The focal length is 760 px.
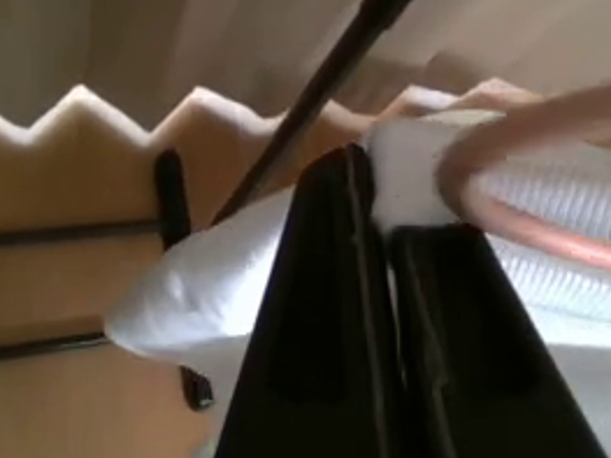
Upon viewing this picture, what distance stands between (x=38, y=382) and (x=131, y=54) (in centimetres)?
47.6

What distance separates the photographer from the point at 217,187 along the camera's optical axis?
1241 mm

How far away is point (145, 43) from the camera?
1033mm

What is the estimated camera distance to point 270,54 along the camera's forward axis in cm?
112.5

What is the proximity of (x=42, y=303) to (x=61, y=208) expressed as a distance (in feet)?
0.49

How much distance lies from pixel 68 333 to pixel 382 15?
769 mm

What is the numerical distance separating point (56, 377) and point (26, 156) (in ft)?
1.13

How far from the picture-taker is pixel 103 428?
1.06m

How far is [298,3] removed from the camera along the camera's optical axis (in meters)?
1.00

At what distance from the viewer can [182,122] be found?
1.25 metres

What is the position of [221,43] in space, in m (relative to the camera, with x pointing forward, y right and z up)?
(1.099, -0.123, 0.273)

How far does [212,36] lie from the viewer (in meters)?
1.07

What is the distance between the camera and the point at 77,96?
117.7 cm

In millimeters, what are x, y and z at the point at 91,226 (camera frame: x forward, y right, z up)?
(1152, -326, 5)

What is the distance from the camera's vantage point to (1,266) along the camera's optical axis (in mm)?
1100

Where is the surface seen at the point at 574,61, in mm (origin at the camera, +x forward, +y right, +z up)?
(1335, 480, 300)
